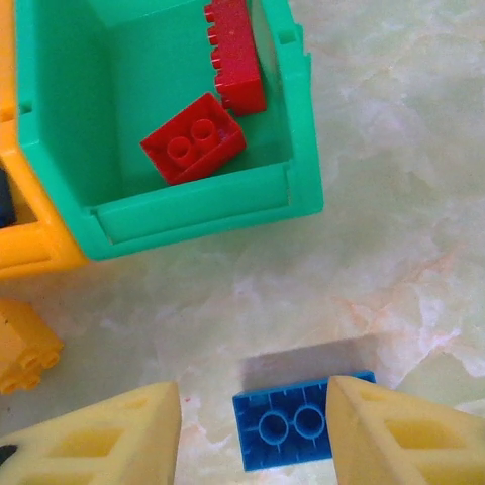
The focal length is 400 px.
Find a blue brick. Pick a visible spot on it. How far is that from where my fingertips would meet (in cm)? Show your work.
Where the fingertips would meet: pixel (252, 397), depth ≈ 9.3 cm
Blue brick: pixel (285, 433), depth ≈ 17.3 cm
Ahead = object depth − fingertip depth = 17.3 − 9.3 = 8.0 cm
Right of the fingertips ≈ 1.6 cm
Down from the fingertips ≈ 4.8 cm
Distance = √(ahead² + right² + down²) = √(8.0² + 1.6² + 4.8²) = 9.5 cm
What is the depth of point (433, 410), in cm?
7.1
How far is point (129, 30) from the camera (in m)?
0.263
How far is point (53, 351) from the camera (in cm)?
21.4
